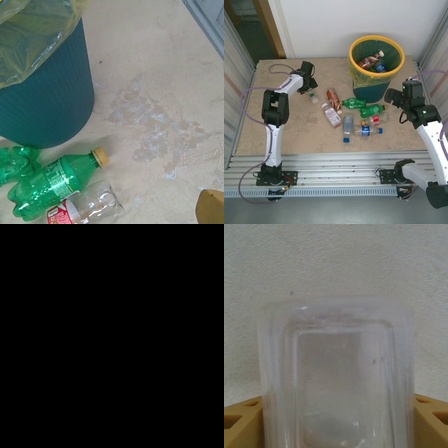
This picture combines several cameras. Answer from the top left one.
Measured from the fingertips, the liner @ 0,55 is 11.9 centimeters away.
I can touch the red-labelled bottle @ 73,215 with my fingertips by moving 2.5 centimeters to the left, 16.3 centimeters down and 12.6 centimeters forward.
